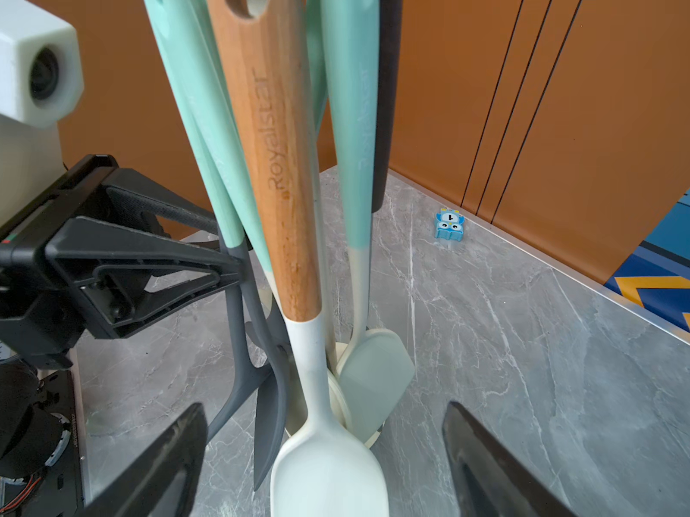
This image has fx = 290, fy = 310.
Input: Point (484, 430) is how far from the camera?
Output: 3.3 in
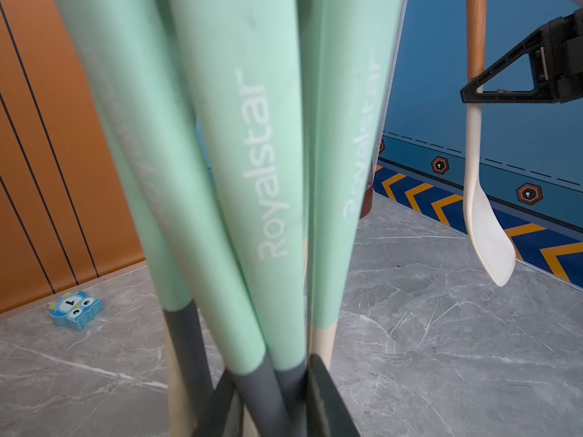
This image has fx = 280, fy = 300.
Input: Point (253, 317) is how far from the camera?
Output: 2.8 in
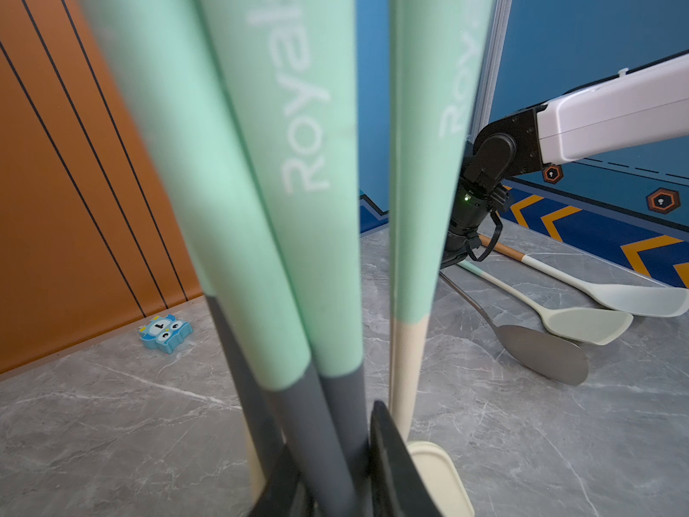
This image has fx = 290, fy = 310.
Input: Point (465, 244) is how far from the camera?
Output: 16.2 in
